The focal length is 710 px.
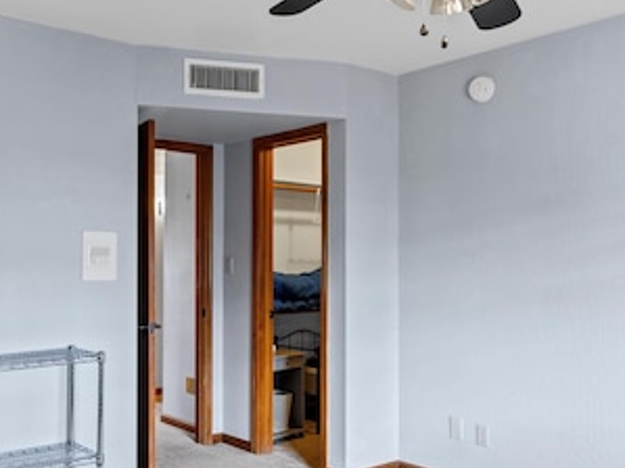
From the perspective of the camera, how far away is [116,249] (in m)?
3.52

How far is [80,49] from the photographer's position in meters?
3.42

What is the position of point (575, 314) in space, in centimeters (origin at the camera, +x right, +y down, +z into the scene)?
(125, 39, 347)

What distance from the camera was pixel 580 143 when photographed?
3488 millimetres

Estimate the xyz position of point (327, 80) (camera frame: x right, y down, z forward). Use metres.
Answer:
(0.07, -0.84, 4.00)

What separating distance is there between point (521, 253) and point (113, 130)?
2.14 meters

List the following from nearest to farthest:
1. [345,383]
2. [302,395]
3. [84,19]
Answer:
[84,19], [345,383], [302,395]

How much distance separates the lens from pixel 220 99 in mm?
3770

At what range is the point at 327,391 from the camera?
412 cm

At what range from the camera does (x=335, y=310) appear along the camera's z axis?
4.06 m

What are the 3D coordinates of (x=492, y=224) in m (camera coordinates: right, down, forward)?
(0.94, -0.04, 3.83)

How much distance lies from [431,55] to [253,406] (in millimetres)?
2406

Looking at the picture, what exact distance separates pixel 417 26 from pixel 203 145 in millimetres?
1952

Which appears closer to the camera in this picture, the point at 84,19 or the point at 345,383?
the point at 84,19

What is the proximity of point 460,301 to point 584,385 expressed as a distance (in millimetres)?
786

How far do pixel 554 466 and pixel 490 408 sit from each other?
434 millimetres

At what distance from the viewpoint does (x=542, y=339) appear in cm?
359

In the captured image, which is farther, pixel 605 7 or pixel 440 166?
pixel 440 166

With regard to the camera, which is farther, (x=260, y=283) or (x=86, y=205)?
(x=260, y=283)

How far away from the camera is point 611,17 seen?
11.1 ft

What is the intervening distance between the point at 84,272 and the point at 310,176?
2970 millimetres

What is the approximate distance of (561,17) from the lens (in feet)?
11.1

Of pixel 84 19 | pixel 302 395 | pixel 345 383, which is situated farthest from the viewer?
pixel 302 395
